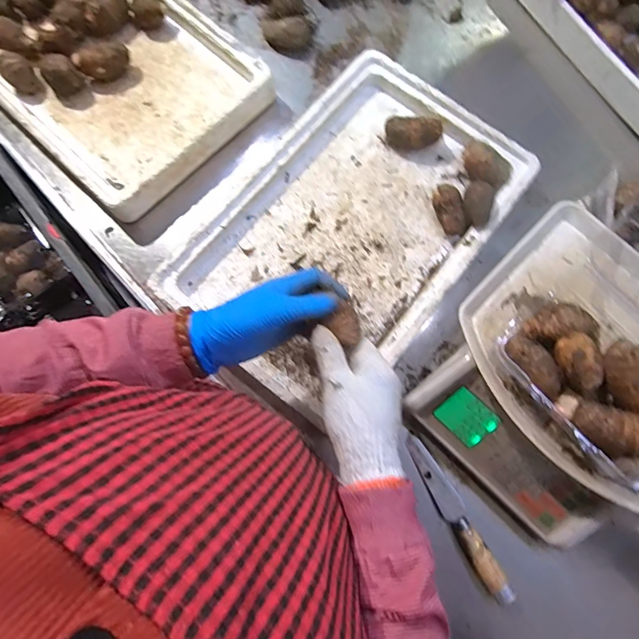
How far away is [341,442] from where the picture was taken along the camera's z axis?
1.164ft

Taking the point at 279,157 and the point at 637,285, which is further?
the point at 279,157

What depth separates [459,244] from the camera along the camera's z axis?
0.572 meters

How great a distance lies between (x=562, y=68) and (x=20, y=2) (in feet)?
2.755

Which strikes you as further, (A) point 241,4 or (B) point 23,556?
(A) point 241,4

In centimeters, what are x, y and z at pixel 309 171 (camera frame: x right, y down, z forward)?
(-1.4, -20.8, 60.5)

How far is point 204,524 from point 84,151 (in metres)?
0.594

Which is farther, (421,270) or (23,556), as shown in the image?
(421,270)

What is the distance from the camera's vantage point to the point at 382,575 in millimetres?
312

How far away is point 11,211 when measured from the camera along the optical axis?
0.665 m

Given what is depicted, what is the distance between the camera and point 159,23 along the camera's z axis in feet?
2.144

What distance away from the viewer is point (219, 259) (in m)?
0.570

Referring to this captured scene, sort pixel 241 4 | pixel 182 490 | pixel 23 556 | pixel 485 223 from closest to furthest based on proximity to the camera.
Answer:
pixel 23 556, pixel 182 490, pixel 485 223, pixel 241 4

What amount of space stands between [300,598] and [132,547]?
0.291 feet

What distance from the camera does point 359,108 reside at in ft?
2.095

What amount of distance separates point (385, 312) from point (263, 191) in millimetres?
230

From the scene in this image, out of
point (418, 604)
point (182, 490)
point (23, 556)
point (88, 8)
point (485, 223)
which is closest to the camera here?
point (23, 556)

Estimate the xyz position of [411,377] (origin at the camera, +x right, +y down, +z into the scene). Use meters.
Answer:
(0.120, 0.076, 0.560)

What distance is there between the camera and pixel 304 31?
65.2 centimetres

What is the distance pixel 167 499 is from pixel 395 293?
0.411m

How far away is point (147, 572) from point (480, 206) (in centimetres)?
52.7

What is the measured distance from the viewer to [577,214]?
18.75 inches

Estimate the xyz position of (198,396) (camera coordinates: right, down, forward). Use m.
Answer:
(-0.095, 0.061, 0.339)
